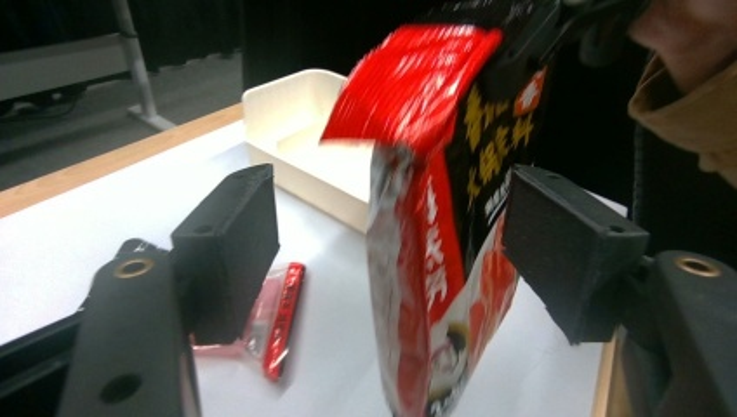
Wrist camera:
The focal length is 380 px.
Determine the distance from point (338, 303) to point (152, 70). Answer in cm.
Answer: Somewhere around 240.5 cm.
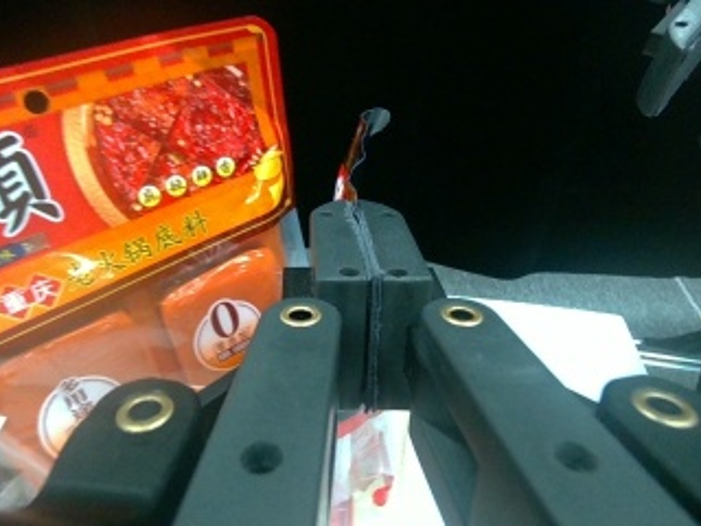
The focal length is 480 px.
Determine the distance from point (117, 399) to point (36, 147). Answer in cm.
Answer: Somewhere around 13.8 cm.
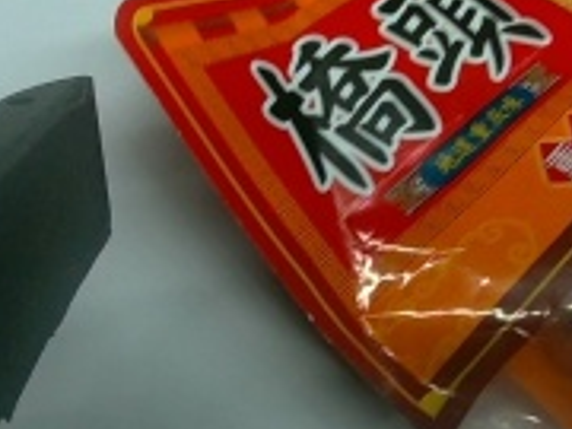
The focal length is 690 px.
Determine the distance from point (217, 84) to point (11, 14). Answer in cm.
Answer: Somewhere around 4.9 cm.
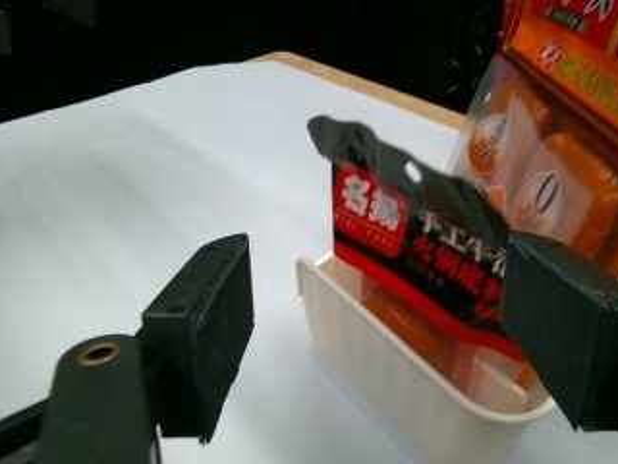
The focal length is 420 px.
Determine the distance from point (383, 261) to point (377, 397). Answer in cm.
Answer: Somewhere around 8.3 cm.
